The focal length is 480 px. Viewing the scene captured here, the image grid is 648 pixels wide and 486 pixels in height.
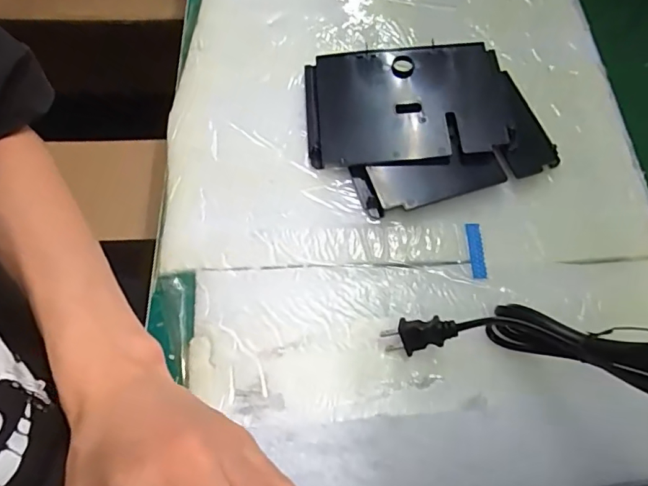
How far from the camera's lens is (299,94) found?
47.3 cm

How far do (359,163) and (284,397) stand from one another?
0.201m

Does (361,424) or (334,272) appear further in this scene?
(334,272)

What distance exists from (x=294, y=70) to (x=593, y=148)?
0.298 meters

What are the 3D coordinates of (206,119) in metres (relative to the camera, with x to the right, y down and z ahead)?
(-0.108, -0.114, 0.459)

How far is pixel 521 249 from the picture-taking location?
1.285ft

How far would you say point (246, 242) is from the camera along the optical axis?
0.405m

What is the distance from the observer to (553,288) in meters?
0.375

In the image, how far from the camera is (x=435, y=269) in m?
0.386

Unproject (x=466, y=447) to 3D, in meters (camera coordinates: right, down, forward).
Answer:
(0.100, 0.145, 0.336)

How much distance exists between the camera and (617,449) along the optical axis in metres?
0.314

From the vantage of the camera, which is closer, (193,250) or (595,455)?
(595,455)

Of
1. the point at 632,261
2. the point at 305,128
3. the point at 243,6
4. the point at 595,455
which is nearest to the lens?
the point at 595,455

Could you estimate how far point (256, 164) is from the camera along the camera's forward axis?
44.1 centimetres

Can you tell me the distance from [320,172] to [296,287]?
0.110m

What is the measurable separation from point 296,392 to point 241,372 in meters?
0.043

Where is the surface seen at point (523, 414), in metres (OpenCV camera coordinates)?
(0.145, 0.125, 0.342)

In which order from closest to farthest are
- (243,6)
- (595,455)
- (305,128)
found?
1. (595,455)
2. (305,128)
3. (243,6)

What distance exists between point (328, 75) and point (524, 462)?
0.365 m

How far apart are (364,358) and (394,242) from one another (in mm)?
99

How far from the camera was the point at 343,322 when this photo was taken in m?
0.373

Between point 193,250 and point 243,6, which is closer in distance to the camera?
point 193,250

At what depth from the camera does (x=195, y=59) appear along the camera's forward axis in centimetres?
49.3
